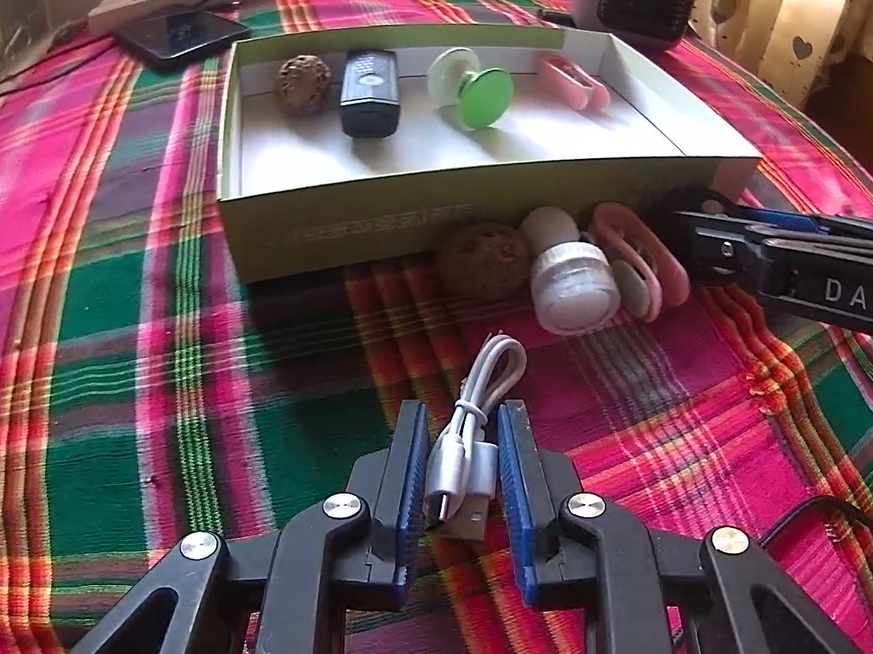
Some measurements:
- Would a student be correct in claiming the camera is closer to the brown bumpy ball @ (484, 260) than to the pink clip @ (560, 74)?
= yes
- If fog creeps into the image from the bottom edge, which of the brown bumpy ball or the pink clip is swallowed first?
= the brown bumpy ball
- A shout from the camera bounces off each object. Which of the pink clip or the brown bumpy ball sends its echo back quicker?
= the brown bumpy ball
